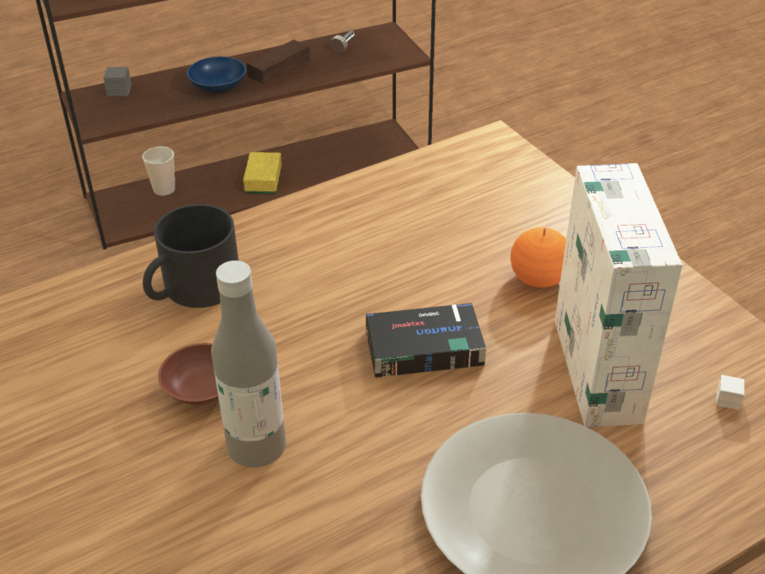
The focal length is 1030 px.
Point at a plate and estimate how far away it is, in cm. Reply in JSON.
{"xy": [535, 499], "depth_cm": 99.4}
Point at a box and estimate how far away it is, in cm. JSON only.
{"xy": [425, 340], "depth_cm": 112.5}
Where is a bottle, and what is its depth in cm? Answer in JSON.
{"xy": [246, 373], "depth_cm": 94.2}
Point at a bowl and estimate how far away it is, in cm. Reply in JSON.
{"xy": [190, 375], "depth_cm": 112.1}
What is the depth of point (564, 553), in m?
0.947
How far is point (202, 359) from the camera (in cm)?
112.9
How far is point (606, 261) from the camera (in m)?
0.947
